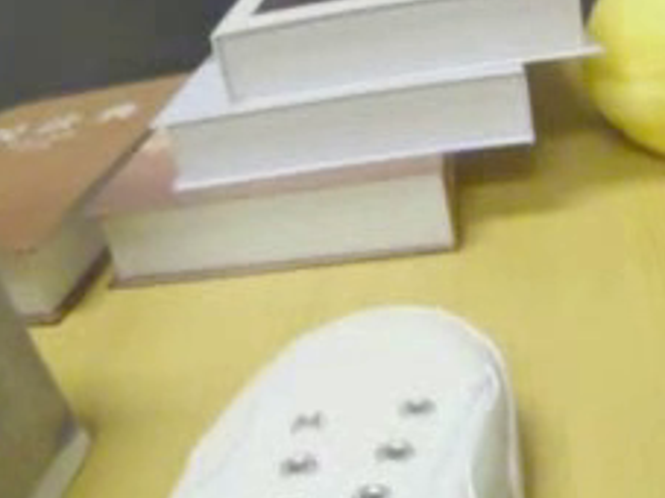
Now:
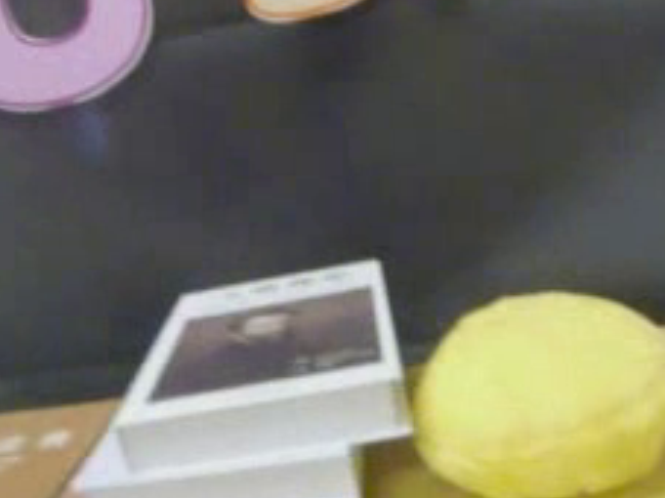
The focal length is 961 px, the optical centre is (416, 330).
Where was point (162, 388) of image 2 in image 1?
[270, 3]
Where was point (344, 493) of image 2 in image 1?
[513, 127]
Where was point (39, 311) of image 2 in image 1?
[104, 18]
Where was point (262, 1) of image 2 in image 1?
out of view
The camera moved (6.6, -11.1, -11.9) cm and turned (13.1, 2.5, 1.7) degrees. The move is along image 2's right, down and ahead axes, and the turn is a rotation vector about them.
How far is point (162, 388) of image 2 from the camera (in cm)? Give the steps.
Same point in image 1: (270, 3)
Lens distortion: too large to triangulate
Depth: about 59.0 cm
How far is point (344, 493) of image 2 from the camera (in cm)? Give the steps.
Same point in image 1: (513, 127)
Lens distortion: too large to triangulate
Depth: about 55.5 cm
